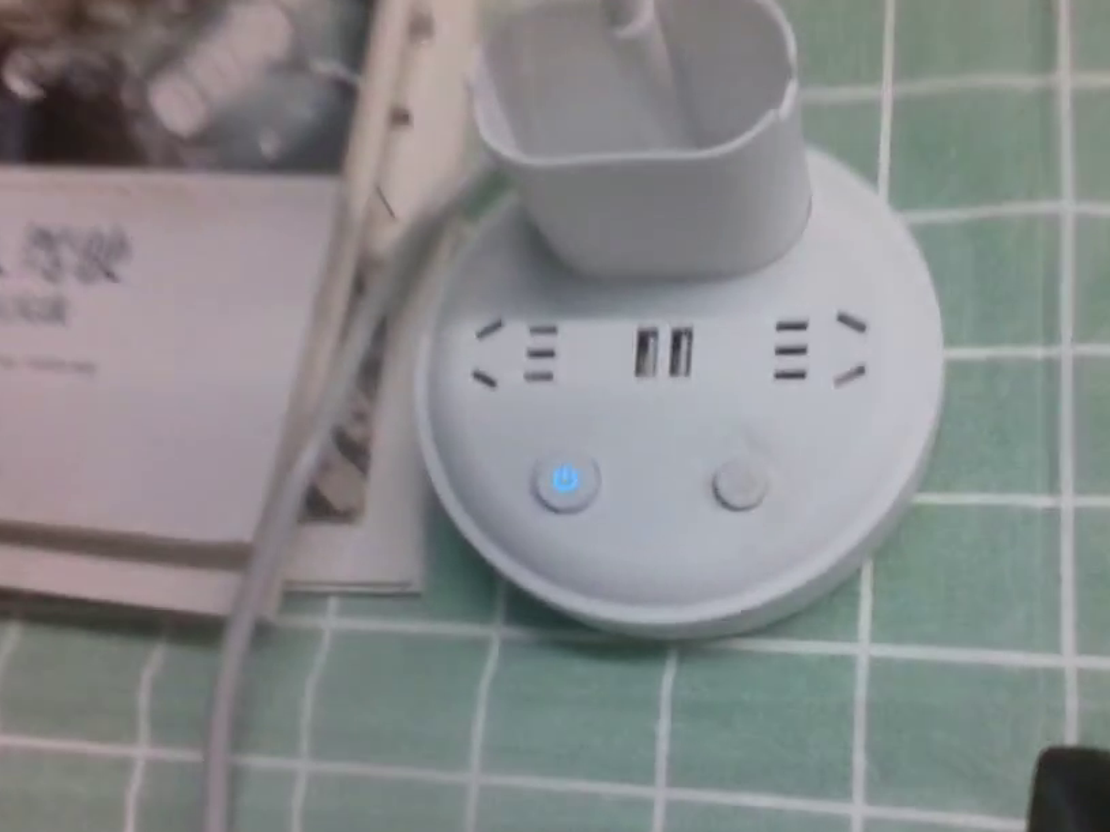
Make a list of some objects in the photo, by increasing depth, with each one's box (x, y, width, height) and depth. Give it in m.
- white round power strip: [417, 153, 527, 486]; 0.297 m
- book: [286, 0, 193, 592]; 0.334 m

